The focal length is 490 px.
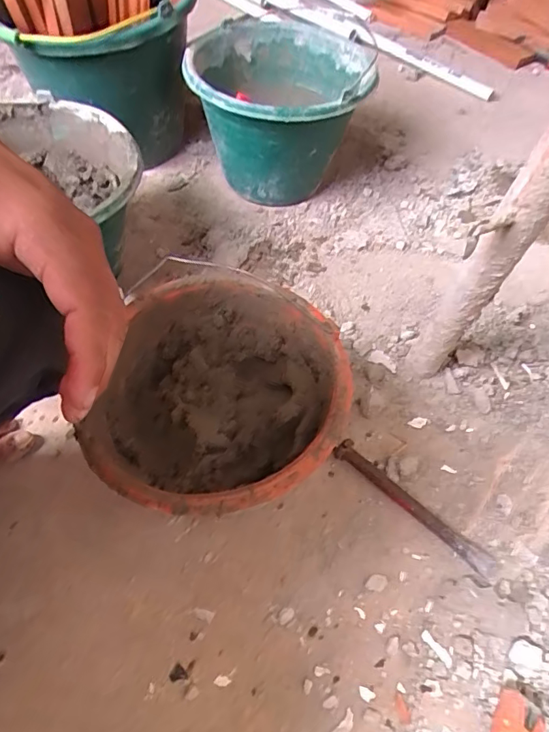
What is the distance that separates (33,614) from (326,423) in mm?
341

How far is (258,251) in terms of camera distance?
763 mm

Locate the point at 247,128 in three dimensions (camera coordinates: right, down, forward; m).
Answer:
(-0.038, -0.322, 0.690)

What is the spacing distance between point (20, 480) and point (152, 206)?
1.612ft

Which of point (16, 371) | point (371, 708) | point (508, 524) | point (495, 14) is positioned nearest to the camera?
point (16, 371)

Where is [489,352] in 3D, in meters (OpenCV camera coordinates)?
(0.285, -0.016, 0.662)

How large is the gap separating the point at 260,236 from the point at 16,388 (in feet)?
1.782

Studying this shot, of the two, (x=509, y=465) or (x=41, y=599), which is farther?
(x=509, y=465)

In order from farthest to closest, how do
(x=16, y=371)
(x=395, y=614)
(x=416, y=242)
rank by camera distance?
(x=416, y=242) → (x=395, y=614) → (x=16, y=371)

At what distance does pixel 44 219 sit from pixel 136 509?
1.293 feet

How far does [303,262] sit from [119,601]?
0.525 m

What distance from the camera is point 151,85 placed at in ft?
2.437

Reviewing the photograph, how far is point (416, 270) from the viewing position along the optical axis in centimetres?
76.1

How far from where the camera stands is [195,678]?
1.419 ft

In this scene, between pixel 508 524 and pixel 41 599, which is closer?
pixel 41 599

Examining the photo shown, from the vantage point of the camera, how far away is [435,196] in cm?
85.9

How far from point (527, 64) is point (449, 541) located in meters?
1.257

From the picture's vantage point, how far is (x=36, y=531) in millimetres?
492

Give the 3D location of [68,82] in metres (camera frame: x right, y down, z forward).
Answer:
(-0.287, -0.393, 0.700)

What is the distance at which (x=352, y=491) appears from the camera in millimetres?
548

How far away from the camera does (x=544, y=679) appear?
0.444 m

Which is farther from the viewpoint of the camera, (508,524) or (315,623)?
(508,524)

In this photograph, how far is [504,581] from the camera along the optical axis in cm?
50.0
